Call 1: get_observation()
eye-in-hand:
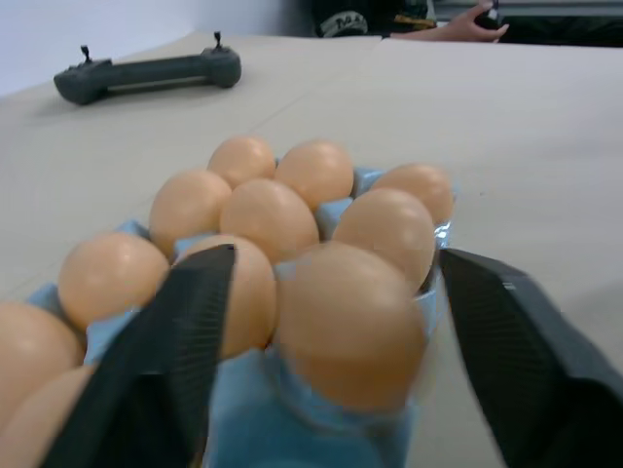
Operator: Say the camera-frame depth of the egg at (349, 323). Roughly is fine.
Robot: ~9 centimetres
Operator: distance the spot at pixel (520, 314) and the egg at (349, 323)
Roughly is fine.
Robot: ~4 centimetres
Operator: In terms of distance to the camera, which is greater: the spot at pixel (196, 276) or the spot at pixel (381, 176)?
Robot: the spot at pixel (381, 176)
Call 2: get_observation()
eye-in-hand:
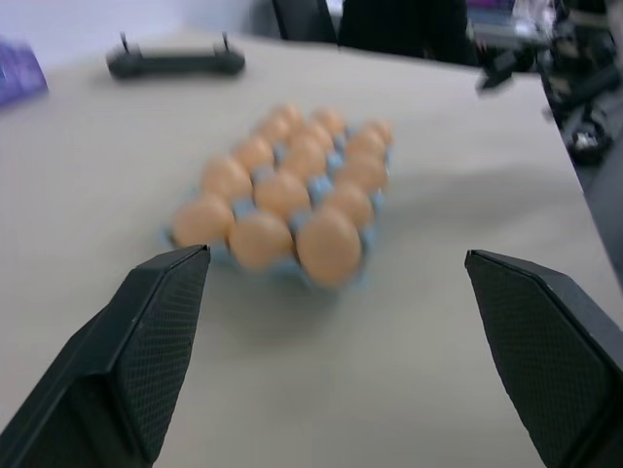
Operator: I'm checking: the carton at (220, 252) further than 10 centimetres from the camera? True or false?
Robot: true
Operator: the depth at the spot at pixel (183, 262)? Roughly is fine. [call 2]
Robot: ~8 centimetres
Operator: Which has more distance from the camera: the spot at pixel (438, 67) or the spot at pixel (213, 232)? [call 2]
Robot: the spot at pixel (438, 67)
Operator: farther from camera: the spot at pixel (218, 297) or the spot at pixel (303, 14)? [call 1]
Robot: the spot at pixel (303, 14)
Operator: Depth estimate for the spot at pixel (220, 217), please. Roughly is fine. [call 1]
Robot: ~18 centimetres
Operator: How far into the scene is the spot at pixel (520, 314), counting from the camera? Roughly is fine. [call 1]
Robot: ~7 centimetres
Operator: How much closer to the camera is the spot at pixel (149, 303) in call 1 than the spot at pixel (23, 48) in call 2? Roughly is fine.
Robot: 45 centimetres
